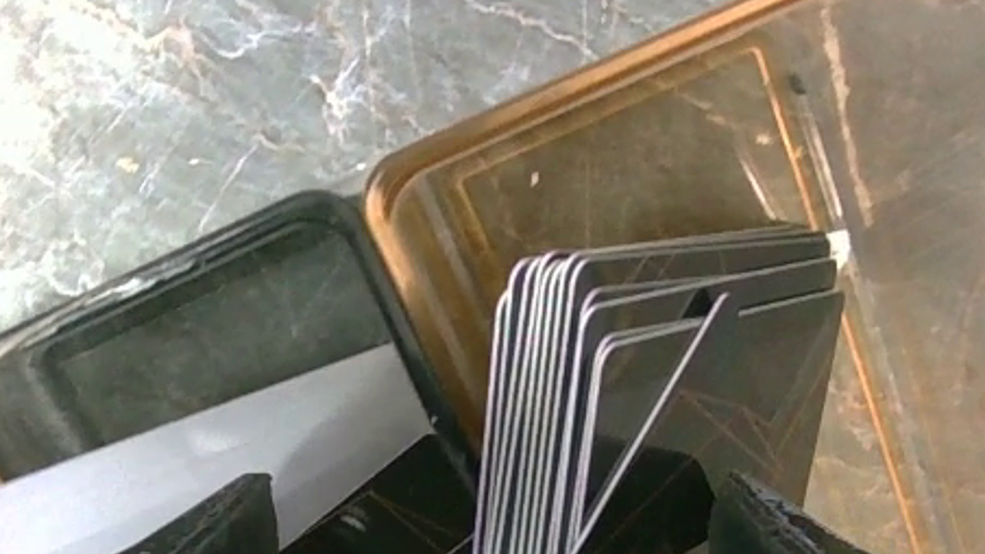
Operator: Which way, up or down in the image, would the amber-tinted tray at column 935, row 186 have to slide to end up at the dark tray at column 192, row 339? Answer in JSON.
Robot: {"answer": "down"}
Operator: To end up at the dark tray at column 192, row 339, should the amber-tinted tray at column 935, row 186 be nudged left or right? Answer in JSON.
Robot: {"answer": "left"}
